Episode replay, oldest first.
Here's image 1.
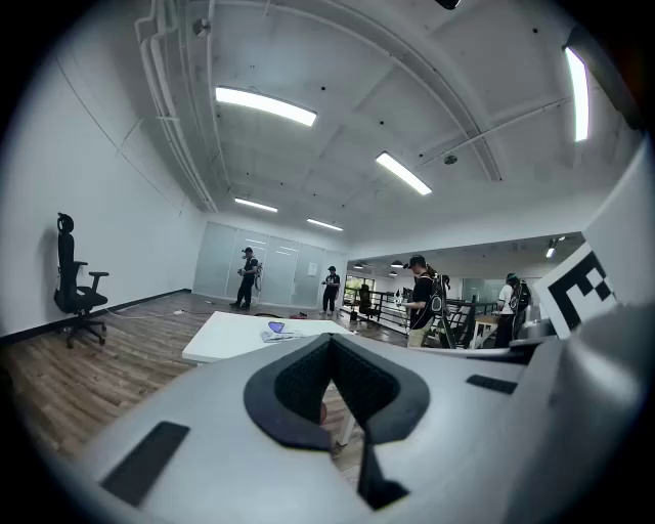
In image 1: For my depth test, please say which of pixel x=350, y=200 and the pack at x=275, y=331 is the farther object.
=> Pixel x=350, y=200
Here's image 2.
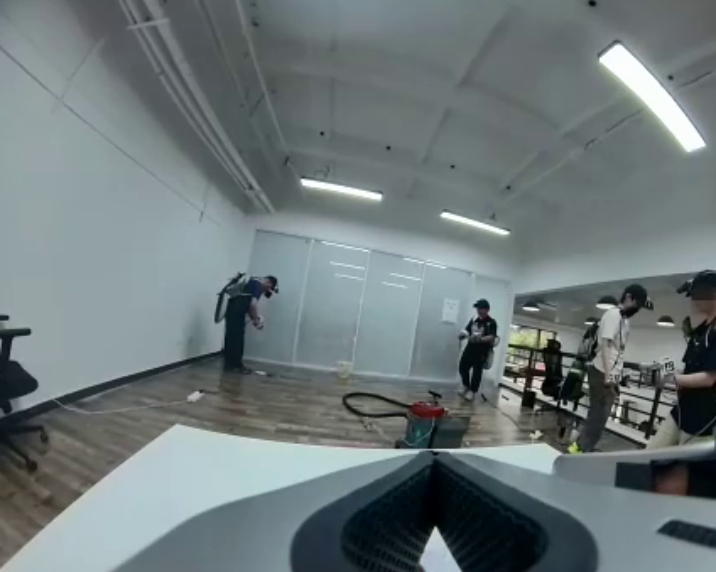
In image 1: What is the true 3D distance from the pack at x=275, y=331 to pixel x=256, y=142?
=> 12.2 feet
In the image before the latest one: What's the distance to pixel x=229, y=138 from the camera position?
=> 8.2 feet
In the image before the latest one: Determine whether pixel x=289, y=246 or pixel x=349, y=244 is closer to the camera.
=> Pixel x=289, y=246
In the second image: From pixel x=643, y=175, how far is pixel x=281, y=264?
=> 19.2 feet
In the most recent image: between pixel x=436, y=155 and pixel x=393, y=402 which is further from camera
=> Pixel x=436, y=155
